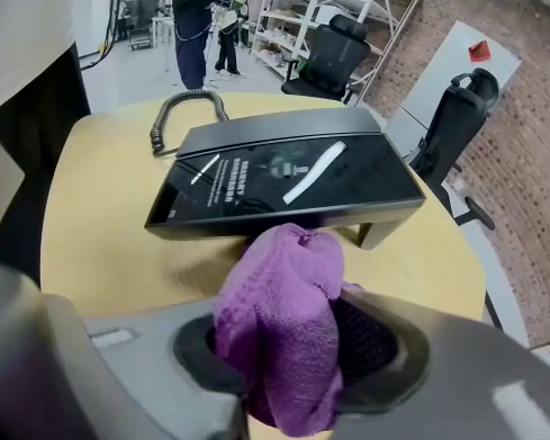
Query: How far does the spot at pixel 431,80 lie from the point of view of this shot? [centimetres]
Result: ~63.5 cm
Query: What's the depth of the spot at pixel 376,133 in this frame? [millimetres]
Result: ~110 mm
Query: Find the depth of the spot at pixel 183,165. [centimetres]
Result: ~13.2 cm
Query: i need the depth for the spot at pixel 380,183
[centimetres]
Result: ~8.9 cm
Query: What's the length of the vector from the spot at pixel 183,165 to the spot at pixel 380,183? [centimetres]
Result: ~14.9 cm
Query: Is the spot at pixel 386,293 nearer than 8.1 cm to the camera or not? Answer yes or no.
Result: No
